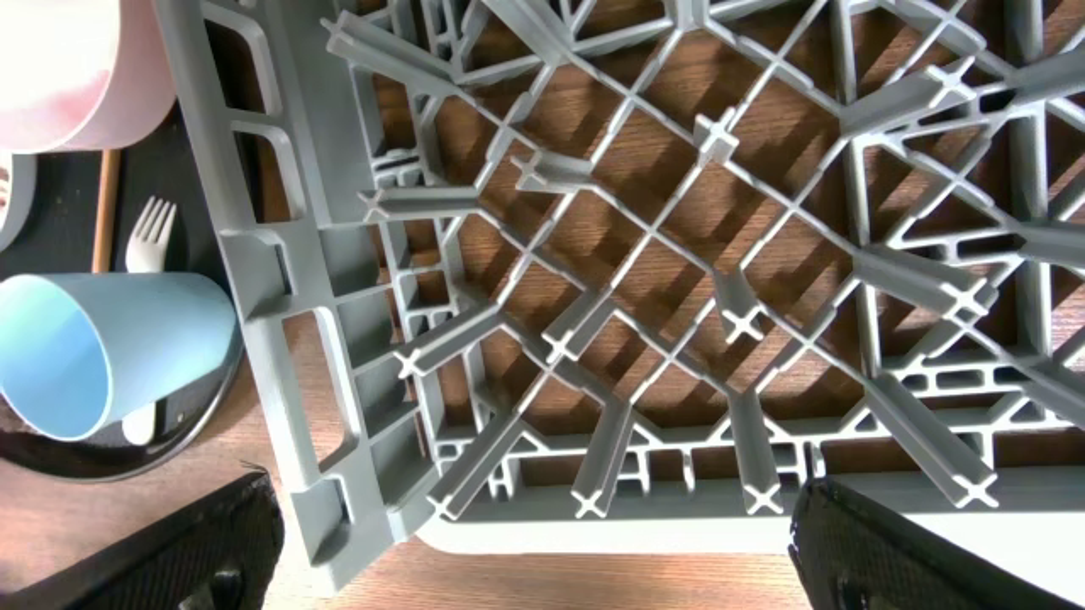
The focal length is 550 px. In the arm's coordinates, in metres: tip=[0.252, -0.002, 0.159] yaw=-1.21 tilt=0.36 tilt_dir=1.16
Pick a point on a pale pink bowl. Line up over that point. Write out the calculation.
Pale pink bowl: pixel (95, 39)
Going straight down, the gripper lands at: (630, 325)
Gap right in the image ≈ -0.296 m
Gap up in the image ≈ 0.139 m
Image right, in the arm's axes = (cos(yaw), sin(yaw)) = (cos(-1.21), sin(-1.21)) = (0.353, -0.936)
Image up, in the arm's axes = (-sin(yaw), cos(yaw)) = (0.936, 0.353)
Move = gap right × image right + gap up × image up = -0.296 × (0.353, -0.936) + 0.139 × (0.936, 0.353) = (0.026, 0.326) m
New position = tip + move = (0.252, -0.002) + (0.026, 0.326) = (0.278, 0.324) m
Distance to move = √(0.026² + 0.326²) = 0.327 m
Already lined up (within 0.02 m)? 0.327 ≥ 0.02, so no
